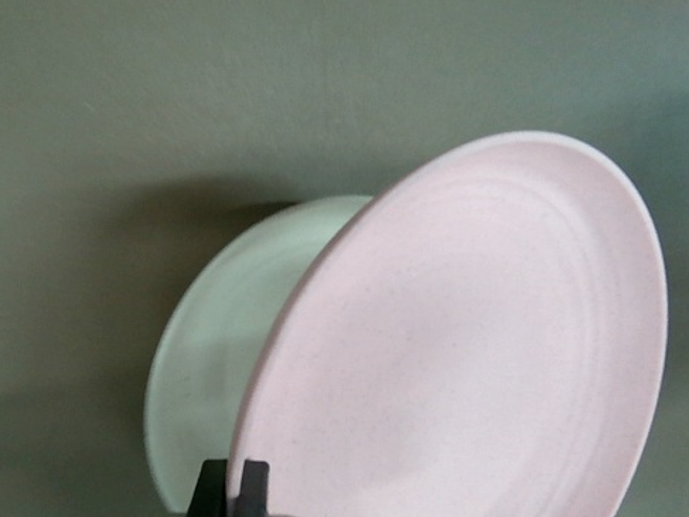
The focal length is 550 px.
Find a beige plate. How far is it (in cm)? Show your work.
Position in the image: (214, 360)
Edge pixels: (150, 475), (298, 206)
Apparent span = √((298 − 150)² + (475 − 206)²) = 307 px
Actual span ≈ 13.8 cm
Distance from the camera = focal length × actual span ÷ apparent span = 550 × 13.8 ÷ 307 = 24.7 cm
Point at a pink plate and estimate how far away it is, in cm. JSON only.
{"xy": [474, 373], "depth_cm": 19.0}
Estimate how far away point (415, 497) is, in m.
0.20
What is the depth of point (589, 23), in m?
0.33
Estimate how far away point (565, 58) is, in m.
0.33
